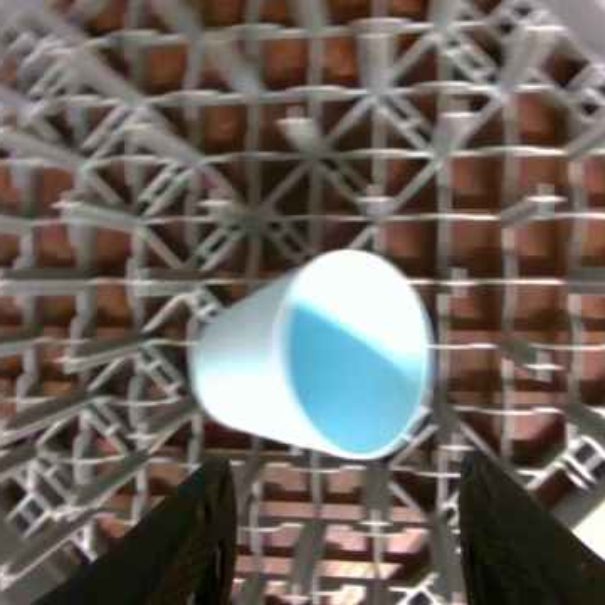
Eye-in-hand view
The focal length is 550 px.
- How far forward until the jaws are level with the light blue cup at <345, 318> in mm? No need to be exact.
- about 139 millimetres
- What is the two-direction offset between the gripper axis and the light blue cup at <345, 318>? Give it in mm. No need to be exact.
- 4 millimetres right, 34 millimetres down
